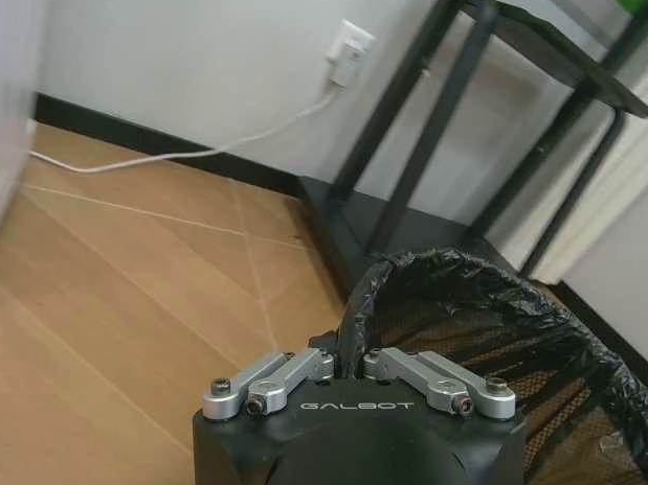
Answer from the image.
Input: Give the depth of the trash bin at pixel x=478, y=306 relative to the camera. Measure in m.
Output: About 0.272 m from the camera.
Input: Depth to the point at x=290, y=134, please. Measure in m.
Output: The point at x=290, y=134 sits about 1.012 m away.
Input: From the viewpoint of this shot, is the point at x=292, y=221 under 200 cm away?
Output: yes
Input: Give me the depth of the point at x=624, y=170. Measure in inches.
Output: 48.8 in, roughly.
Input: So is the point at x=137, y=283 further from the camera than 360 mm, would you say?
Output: yes
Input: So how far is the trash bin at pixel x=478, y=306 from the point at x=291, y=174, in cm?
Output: Best guess: 85.4 cm.
